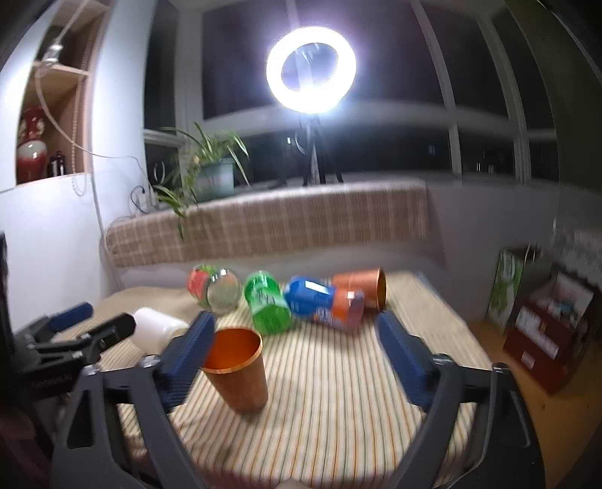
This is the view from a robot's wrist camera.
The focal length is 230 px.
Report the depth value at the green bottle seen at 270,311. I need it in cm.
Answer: Approx. 33.4 cm.
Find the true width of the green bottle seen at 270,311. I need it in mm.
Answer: Approx. 55 mm.
